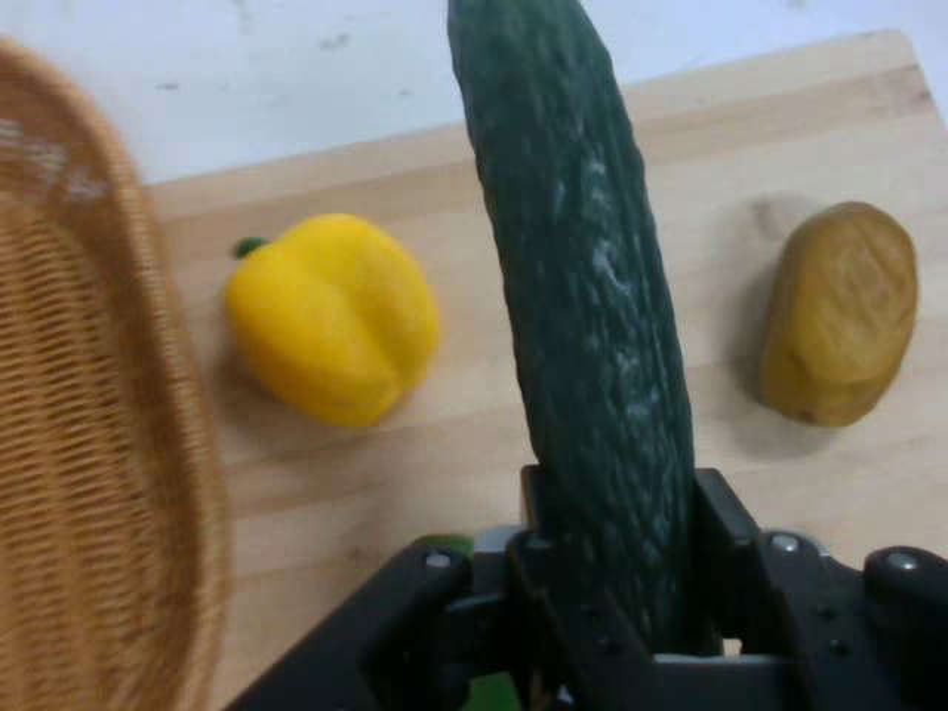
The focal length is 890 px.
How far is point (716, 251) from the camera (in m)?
0.40
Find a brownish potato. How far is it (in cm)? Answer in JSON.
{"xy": [837, 314], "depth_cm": 33.0}
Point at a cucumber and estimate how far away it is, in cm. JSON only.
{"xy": [585, 296], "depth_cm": 15.1}
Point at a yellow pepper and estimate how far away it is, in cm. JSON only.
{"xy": [334, 314], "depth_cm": 32.5}
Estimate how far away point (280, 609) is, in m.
0.37
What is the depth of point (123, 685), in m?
0.35
